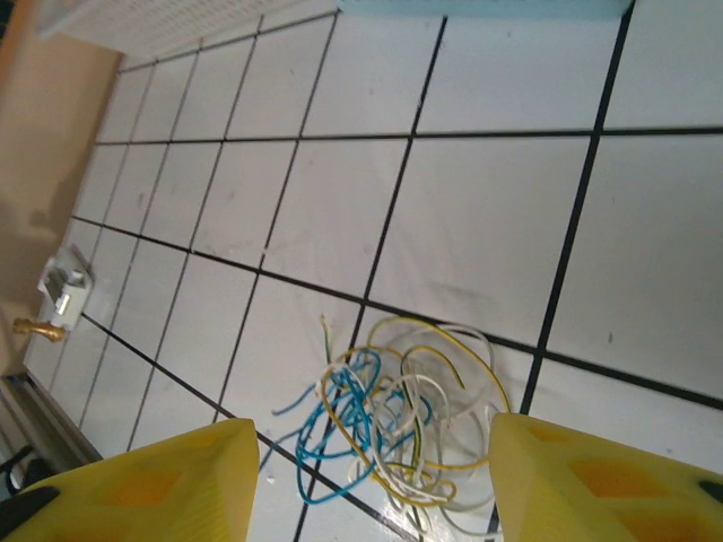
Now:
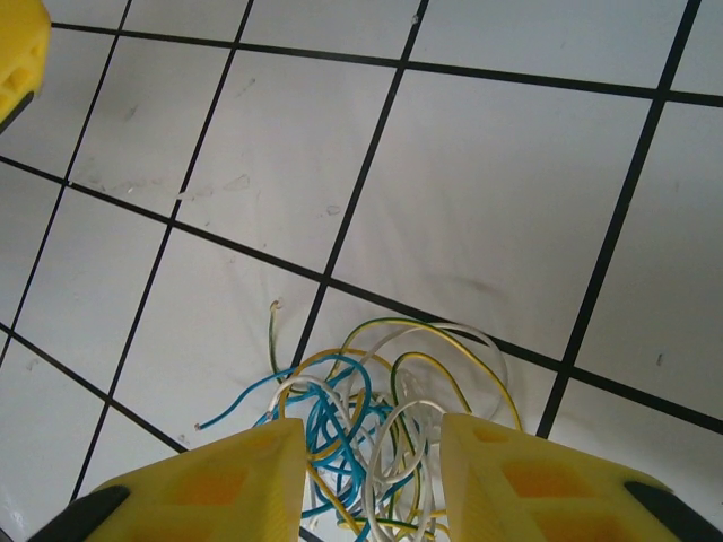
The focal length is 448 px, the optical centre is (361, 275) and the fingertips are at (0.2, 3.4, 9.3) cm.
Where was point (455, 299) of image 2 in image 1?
[455, 306]
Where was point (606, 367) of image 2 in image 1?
[570, 348]
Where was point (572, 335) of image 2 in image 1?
[543, 326]
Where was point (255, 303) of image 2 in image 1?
[316, 325]
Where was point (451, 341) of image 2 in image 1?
[452, 339]
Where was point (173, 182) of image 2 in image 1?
[259, 242]
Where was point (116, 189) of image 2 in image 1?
[223, 251]
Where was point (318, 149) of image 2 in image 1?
[356, 206]
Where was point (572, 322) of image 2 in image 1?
[542, 316]
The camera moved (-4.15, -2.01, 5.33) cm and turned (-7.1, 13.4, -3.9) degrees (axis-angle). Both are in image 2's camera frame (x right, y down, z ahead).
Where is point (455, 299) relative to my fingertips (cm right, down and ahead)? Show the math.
Same point in image 1: (455, 306)
Lens distortion: small
Corrected for the turn = (455, 306) rotated by (7.1, -13.4, 3.9) degrees = (348, 253)
Disparity in x = 348 − 455 = -107 px
Pixels from centre = 348 − 361 = -13 px
Depth = (focal length × move right − pixels from centre × move ahead) / disparity = (448 × (-4.15) − (-13) × 5.33) / (-107) = (-1859.2 − (-69.29)) / (-107) = -1789.91 / (-107) = 16.7 cm
Right of the camera = (x − centre x) × depth / focal length = (455 − 361) × 16.7 / 448 = 3.5 cm
Down from the camera = (y − centre y) × depth / focal length = (299 − 275) × 16.7 / 448 = 0.9 cm
From the fingertips = (right, down, depth) − fingertips = (3.5, 0.9, 16.7) − (0.2, 3.4, 9.3) = (3.3, -2.5, 7.4) cm
Between the fingers? no
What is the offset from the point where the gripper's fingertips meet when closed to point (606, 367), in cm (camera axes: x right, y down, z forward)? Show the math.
Same point in image 1: (570, 348)
Lens distortion: small
Corrected for the turn = (570, 348) rotated by (7.1, -13.4, 3.9) degrees = (448, 298)
Disparity in x = 448 − 606 = -158 px
Pixels from centre = 448 − 361 = 87 px
Depth = (focal length × move right − pixels from centre × move ahead) / disparity = (448 × (-4.15) − 87 × 5.33) / (-158) = (-1859.2 − 463.71) / (-158) = -2322.91 / (-158) = 14.7 cm
Right of the camera = (x − centre x) × depth / focal length = (606 − 361) × 14.7 / 448 = 8.0 cm
Down from the camera = (y − centre y) × depth / focal length = (367 − 275) × 14.7 / 448 = 3.0 cm
From the fingertips = (right, down, depth) − fingertips = (8.0, 3.0, 14.7) − (0.2, 3.4, 9.3) = (7.8, -0.4, 5.4) cm
Between the fingers? no
